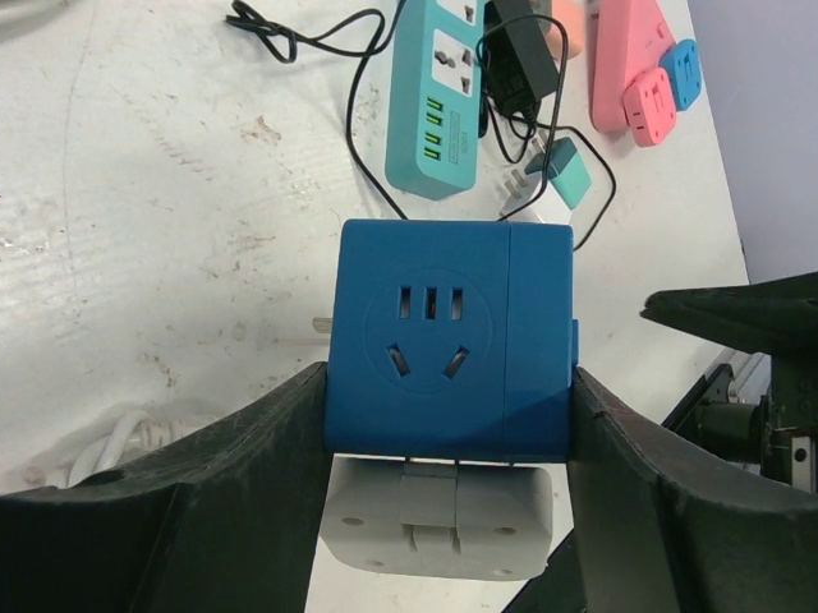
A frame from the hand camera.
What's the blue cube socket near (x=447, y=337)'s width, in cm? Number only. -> 6.0
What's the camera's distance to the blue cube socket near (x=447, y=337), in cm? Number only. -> 13.3
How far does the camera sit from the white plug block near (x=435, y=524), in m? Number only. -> 0.133
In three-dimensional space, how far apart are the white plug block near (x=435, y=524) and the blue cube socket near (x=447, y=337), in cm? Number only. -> 4.5
